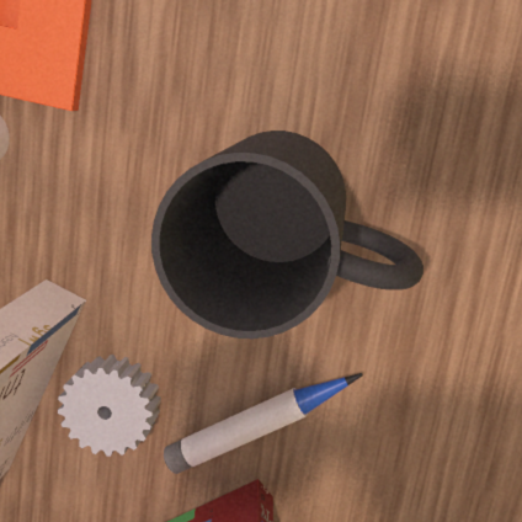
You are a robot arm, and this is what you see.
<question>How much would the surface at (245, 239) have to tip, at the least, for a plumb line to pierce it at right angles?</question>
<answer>0 degrees.</answer>
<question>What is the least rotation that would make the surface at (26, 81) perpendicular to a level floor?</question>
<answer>90 degrees.</answer>
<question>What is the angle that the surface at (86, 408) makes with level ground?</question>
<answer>0 degrees.</answer>
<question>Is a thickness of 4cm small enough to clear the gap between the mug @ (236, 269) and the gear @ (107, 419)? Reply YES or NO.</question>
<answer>YES.</answer>
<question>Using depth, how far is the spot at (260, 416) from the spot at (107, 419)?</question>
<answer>8cm.</answer>
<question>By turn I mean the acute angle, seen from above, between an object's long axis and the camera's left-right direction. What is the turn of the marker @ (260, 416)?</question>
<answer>29 degrees.</answer>
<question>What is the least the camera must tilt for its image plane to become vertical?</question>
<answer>74 degrees.</answer>
